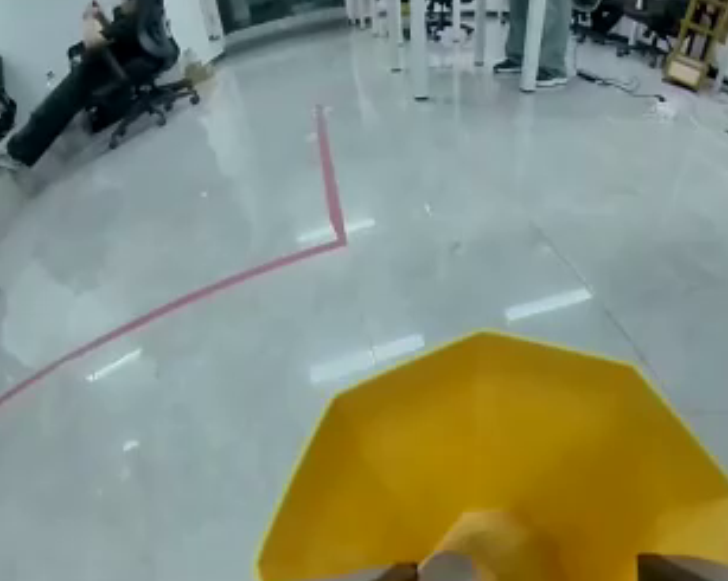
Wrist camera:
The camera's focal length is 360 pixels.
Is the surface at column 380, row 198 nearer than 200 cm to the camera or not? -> Yes
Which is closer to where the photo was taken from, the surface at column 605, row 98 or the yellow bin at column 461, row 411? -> yellow bin at column 461, row 411
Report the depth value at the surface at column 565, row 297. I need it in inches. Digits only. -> 22.4
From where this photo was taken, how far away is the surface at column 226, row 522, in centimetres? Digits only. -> 44.6
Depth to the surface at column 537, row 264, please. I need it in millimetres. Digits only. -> 646
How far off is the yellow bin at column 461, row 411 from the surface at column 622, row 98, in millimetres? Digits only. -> 2022
